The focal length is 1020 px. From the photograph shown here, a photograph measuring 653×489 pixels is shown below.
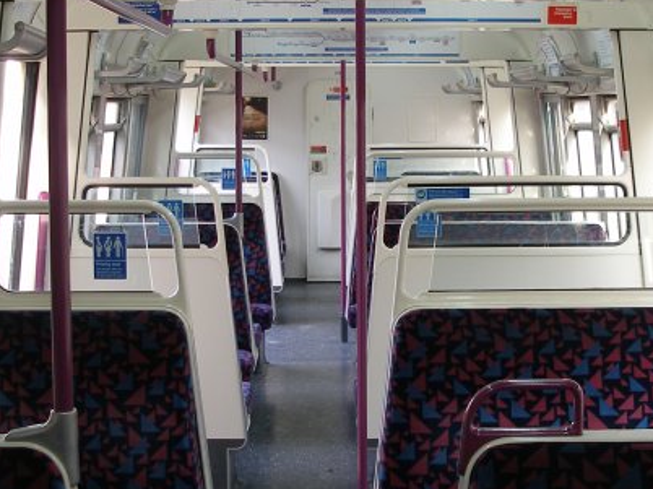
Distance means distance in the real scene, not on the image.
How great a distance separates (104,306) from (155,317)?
42 centimetres

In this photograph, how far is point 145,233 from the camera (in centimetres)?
489

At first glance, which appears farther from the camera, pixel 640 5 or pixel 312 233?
pixel 312 233

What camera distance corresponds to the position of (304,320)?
1037 centimetres

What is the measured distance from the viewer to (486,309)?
3442 millimetres

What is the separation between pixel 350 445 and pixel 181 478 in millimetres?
2940

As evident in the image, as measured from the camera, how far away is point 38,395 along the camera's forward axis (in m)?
3.51

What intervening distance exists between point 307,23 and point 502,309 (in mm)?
2873

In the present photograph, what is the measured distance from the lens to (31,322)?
3611mm

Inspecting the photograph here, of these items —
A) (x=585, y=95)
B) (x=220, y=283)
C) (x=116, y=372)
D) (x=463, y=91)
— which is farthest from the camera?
(x=463, y=91)

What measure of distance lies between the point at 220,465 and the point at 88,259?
4.15 ft

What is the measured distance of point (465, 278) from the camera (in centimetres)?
498

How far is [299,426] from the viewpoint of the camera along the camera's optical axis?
6.57 metres

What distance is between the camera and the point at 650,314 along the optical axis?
3608 millimetres

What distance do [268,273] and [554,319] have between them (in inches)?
199

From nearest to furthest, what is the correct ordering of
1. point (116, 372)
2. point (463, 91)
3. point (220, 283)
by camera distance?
point (116, 372), point (220, 283), point (463, 91)

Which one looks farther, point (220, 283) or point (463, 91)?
point (463, 91)

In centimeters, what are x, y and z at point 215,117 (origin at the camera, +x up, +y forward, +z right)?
(152, 1236, -133)

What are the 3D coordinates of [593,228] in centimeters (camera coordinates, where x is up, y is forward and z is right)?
(9, 554, 147)

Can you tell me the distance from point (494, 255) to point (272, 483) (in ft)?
5.66

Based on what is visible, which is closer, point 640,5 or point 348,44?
point 640,5

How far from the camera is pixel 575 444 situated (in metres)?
1.90

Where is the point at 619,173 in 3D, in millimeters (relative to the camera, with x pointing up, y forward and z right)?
(428, 6052, 1757)
